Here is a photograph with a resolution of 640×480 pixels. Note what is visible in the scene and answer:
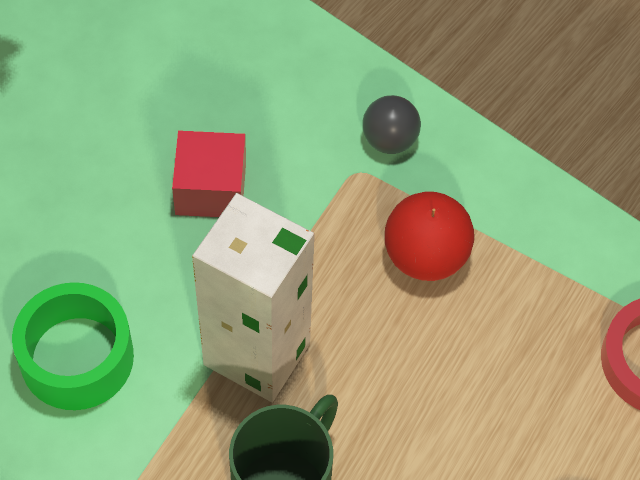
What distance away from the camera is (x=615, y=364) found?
132.1cm

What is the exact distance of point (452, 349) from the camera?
1.350 metres

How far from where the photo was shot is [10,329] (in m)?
1.351

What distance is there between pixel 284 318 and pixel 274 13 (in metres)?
0.419

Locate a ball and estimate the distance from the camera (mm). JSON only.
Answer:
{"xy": [391, 124], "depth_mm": 1403}

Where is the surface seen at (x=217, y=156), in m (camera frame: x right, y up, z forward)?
(-0.092, 0.075, 1.384)

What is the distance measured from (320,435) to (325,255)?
223mm

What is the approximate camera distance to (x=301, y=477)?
1.287 meters

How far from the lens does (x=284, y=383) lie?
1329 mm

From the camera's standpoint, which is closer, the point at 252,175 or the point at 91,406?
the point at 91,406

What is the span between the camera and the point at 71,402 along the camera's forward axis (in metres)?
1.301

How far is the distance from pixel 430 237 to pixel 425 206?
0.029m

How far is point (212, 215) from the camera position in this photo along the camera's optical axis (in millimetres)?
1407

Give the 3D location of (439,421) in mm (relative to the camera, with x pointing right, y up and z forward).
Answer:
(102, -155, 1318)

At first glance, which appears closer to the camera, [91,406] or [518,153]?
[91,406]

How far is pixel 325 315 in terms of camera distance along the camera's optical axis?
1363mm

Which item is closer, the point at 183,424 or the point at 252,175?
the point at 183,424

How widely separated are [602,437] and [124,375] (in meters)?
0.410

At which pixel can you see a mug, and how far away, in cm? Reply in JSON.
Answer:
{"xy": [284, 443], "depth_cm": 127.7}
